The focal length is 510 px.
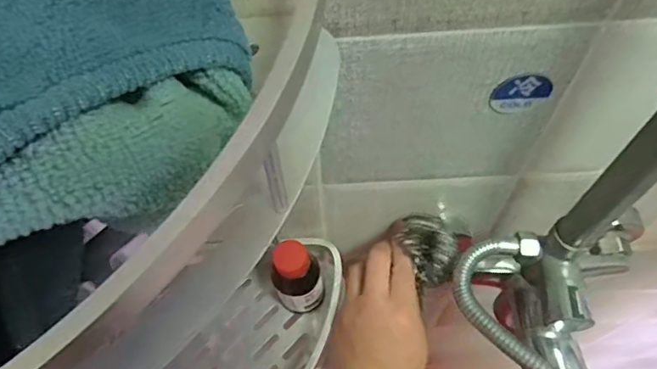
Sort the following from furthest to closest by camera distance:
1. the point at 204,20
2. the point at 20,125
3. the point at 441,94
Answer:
the point at 441,94, the point at 204,20, the point at 20,125

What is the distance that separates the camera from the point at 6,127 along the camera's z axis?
12.3 centimetres

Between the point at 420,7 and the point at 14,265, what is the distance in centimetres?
20.3

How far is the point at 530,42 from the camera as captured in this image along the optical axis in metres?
0.274

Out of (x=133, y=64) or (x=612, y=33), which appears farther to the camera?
(x=612, y=33)

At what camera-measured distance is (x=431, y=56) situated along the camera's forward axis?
11.00 inches

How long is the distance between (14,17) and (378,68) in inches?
7.18

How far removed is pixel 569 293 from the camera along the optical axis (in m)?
0.358

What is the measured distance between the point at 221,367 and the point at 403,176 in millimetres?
245

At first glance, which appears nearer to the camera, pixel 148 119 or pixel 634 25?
pixel 148 119

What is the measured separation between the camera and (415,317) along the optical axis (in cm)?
39.0

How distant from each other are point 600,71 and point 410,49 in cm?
11.4

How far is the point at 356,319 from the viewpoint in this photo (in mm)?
401

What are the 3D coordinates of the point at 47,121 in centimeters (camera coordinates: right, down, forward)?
(-7.2, -1.6, 12.9)

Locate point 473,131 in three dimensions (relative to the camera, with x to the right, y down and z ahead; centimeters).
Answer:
(9.5, -3.4, 34.2)

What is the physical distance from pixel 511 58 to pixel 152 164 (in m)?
0.211

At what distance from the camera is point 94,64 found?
0.146m

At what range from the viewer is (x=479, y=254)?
1.251 feet

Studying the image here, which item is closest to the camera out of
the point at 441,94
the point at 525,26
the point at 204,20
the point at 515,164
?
the point at 204,20

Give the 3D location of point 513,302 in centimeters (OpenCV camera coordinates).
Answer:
(15.4, 9.9, 43.1)

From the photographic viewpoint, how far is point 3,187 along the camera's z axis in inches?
4.96

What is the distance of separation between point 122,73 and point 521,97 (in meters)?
0.238

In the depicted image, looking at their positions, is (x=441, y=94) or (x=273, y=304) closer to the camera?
(x=441, y=94)
